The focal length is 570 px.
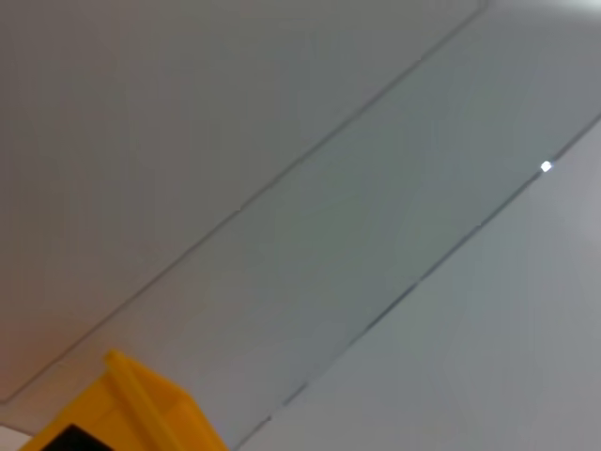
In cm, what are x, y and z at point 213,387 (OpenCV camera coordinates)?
(-9.2, 18.4, 65.9)

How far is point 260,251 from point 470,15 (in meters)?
0.292

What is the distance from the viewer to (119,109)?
35.9 centimetres

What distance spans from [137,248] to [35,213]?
0.295ft

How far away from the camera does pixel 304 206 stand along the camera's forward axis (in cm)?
54.9

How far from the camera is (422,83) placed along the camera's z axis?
545 mm

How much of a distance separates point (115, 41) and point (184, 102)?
66mm

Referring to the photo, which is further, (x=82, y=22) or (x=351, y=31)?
(x=351, y=31)

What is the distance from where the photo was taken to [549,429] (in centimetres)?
72.8

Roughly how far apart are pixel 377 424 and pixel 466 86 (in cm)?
45.6

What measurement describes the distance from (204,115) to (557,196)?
66.0 centimetres

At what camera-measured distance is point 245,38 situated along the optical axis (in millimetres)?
385

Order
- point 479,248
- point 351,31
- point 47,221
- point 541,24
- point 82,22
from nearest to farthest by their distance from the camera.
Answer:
point 82,22 < point 47,221 < point 351,31 < point 541,24 < point 479,248

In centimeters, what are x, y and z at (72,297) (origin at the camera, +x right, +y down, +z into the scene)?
(-16.5, 5.2, 43.1)

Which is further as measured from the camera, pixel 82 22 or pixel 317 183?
pixel 317 183

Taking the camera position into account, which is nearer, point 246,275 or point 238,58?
point 238,58

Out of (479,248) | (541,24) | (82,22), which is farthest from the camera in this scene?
(479,248)

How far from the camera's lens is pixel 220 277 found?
0.533 m

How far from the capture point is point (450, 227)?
80.7 centimetres

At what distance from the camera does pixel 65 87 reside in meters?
0.329

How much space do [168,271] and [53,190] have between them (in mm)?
140

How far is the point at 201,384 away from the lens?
0.635 m

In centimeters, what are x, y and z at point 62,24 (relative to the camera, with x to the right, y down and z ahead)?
(-12.3, -10.8, 30.8)
